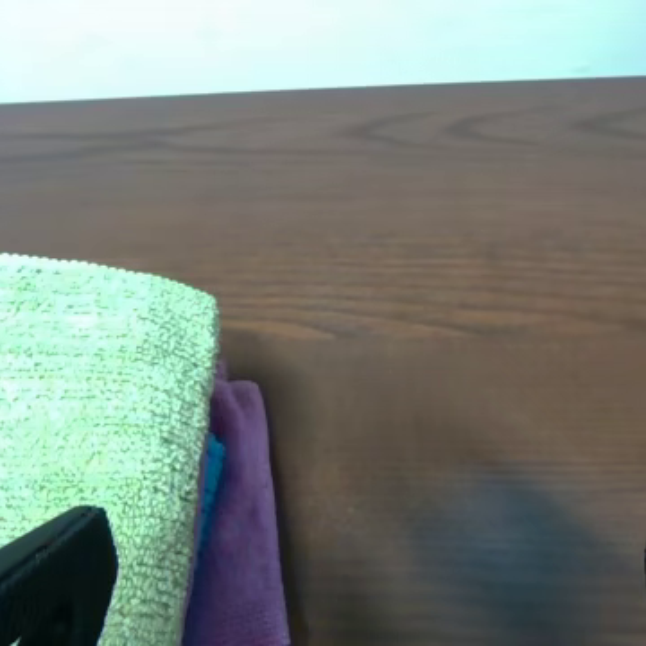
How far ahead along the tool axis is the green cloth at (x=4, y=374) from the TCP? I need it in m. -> 0.068 meters.
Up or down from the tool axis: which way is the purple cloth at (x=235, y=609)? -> Down.
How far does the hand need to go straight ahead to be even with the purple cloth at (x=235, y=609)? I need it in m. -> 0.063 meters.
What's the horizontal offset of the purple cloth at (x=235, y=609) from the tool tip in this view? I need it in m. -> Left 0.045 meters.
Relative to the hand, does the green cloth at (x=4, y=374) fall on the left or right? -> Left.
